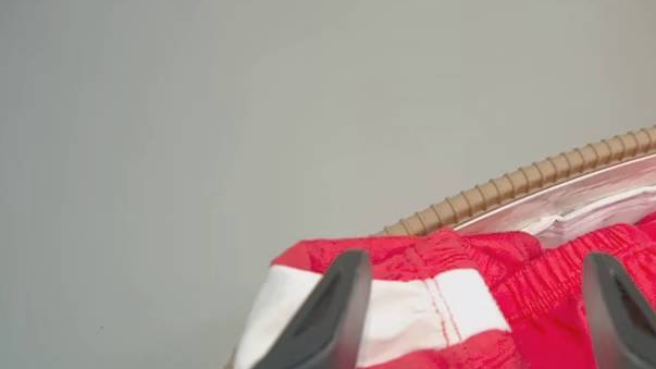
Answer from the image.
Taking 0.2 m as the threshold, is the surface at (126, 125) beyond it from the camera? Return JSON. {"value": true}
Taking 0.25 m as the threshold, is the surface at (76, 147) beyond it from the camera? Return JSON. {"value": true}
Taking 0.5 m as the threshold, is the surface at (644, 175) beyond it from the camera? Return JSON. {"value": false}
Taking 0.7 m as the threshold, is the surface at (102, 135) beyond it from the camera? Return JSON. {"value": false}
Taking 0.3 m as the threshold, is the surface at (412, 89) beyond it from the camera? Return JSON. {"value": true}
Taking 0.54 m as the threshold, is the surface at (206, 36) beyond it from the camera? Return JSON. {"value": false}
